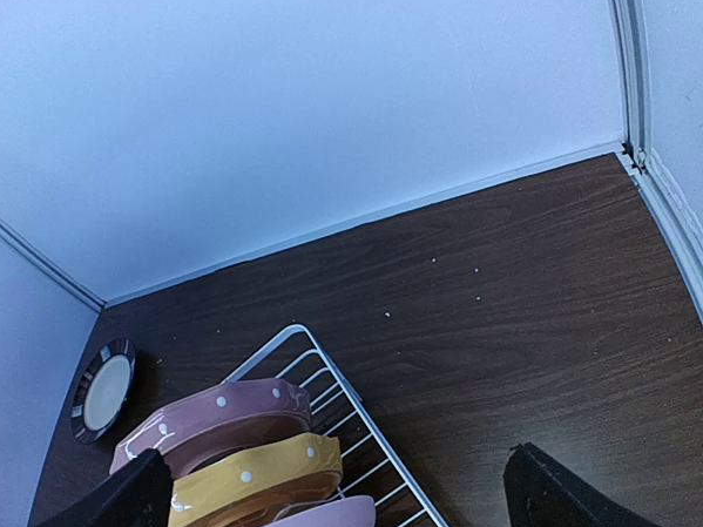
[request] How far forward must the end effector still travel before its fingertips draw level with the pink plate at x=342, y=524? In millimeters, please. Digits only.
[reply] 62
